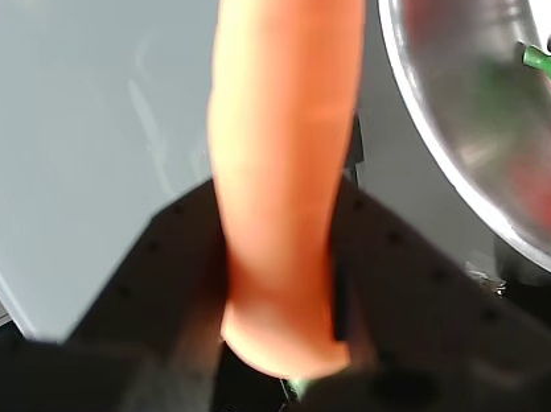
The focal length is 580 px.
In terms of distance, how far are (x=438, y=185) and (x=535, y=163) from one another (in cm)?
18.4

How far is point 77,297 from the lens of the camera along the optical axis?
1.629 ft

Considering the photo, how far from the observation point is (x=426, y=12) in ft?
0.934

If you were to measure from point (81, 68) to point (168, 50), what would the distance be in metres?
0.075

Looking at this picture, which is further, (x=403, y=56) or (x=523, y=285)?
(x=523, y=285)

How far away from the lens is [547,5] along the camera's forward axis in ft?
0.929

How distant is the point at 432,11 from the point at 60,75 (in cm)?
28.4

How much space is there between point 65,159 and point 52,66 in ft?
0.259

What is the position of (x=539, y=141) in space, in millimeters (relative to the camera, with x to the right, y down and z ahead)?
(150, -38, 299)

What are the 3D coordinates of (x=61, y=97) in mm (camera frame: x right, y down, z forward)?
(-171, -87, 419)

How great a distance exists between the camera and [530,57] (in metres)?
0.296

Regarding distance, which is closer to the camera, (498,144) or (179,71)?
(498,144)

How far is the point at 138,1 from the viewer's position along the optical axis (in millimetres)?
418

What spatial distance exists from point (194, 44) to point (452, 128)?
24.6cm

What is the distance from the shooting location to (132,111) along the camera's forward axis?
456 mm

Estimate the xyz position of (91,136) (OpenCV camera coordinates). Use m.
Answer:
(-0.151, -0.057, 0.447)

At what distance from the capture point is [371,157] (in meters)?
0.552

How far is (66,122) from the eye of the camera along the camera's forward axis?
43.0cm

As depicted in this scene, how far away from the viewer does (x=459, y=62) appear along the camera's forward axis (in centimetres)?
29.9

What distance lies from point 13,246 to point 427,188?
36.6cm
